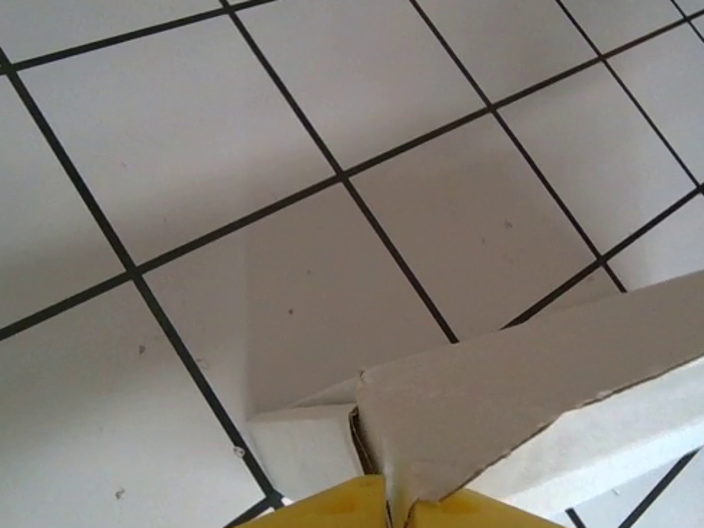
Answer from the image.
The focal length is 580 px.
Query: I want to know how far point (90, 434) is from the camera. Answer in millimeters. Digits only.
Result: 200
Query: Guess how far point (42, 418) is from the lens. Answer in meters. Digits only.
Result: 0.198
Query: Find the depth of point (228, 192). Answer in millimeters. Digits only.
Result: 249
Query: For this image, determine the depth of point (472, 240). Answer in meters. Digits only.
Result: 0.274
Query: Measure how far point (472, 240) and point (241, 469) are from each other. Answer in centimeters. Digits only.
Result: 14.6
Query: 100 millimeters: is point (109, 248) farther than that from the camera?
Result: Yes
